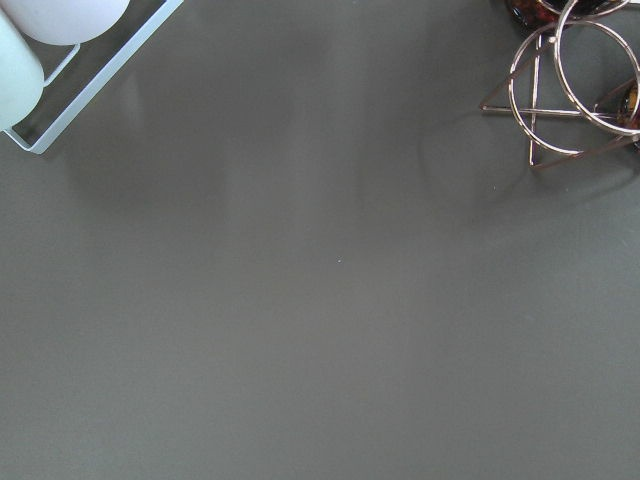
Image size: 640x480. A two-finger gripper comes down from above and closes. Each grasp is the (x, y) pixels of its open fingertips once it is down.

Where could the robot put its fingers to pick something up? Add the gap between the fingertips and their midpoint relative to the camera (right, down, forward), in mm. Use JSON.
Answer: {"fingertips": [[491, 112], [525, 105]], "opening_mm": 26, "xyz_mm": [143, -102, 352]}

